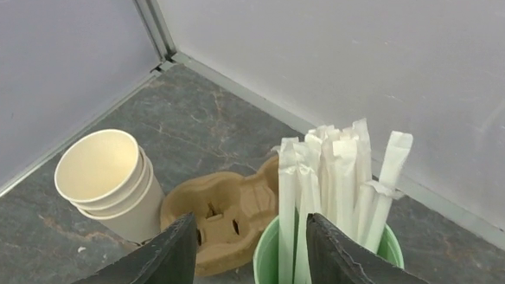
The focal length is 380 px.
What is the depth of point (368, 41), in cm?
38.0
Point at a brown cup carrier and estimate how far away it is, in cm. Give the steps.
Location: (230, 199)
Opposite edges: (213, 173), (239, 266)
Size in the image = sqrt((239 - 213)^2 + (266 - 173)^2) = 97 px
Actual size: about 10.8 cm
Distance = focal length * actual size / size in the image = 380 * 10.8 / 97 = 42.3 cm
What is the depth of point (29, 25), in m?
0.549
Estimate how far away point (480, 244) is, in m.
0.405
